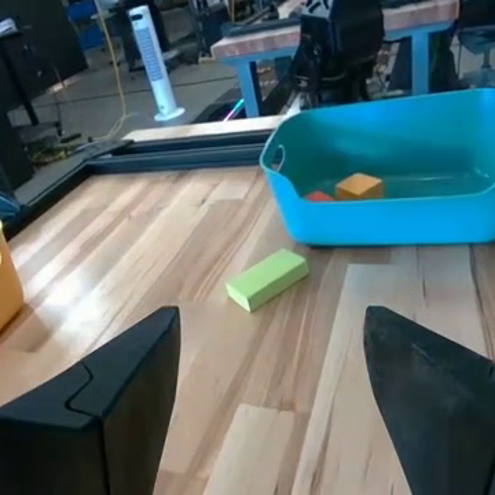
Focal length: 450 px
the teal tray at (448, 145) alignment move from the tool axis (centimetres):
right 18.9; up 0.7
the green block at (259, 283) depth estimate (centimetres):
34.0
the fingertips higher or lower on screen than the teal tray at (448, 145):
lower
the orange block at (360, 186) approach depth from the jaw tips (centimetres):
29.7
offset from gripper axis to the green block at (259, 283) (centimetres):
right 0.6; down 8.4
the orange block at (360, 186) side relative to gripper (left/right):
right
